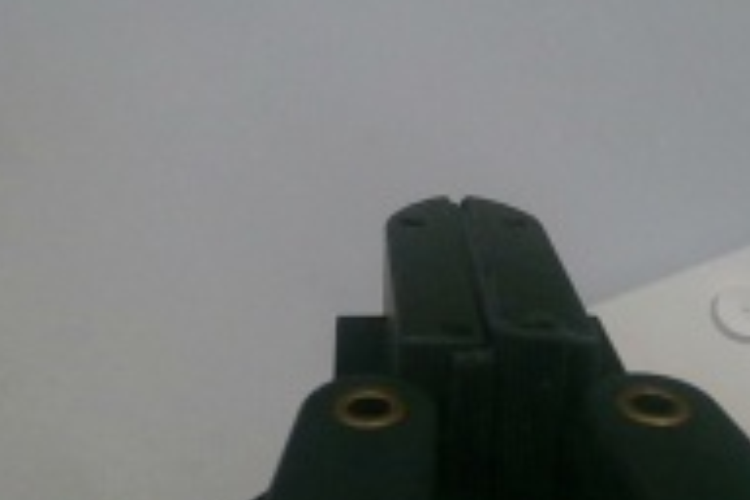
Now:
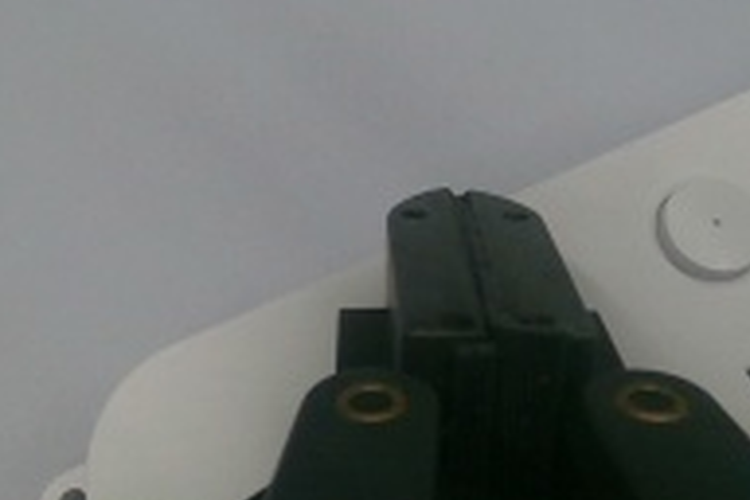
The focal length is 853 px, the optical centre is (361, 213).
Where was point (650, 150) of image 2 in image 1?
[707, 270]
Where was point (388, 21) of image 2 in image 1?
[544, 194]
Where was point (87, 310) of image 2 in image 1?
hidden
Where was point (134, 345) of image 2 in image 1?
hidden
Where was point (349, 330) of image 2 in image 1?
on the gripper
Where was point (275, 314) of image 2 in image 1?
hidden
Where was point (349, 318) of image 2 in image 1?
on the gripper
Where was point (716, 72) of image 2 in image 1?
out of view
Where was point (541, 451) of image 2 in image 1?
on the gripper
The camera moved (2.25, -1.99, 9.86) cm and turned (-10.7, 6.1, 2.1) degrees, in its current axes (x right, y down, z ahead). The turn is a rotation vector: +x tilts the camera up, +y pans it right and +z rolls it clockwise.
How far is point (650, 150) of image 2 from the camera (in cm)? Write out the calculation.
Match in image 1: (707, 270)
Lens distortion: small
With the camera's turn undone = (707, 270) rotated by (10.7, -6.1, -2.1) degrees = (606, 100)
Parallax in y = 100 - 150 = -50 px
Pixels from centre = 100 - 213 = -113 px
Depth = (focal length * move down - pixels from centre * move ahead) / parallax = (853 * (-1.99) - (-113) * 9.86) / (-50) = (-1697.47 - (-1114.18)) / (-50) = -583.29 / (-50) = 11.7 cm
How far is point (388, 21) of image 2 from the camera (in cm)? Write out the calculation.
Match in image 1: (544, 194)
Lens distortion: small
With the camera's turn undone = (544, 194) rotated by (10.7, -6.1, -2.1) degrees = (450, 29)
Parallax in x = 450 - 388 = 62 px
Pixels from centre = 450 - 361 = 89 px
Depth = (focal length * move right - pixels from centre * move ahead) / parallax = (853 * 2.25 - 89 * 9.86) / 62 = (1919.25 - 877.54) / 62 = 1041.71 / 62 = 16.8 cm
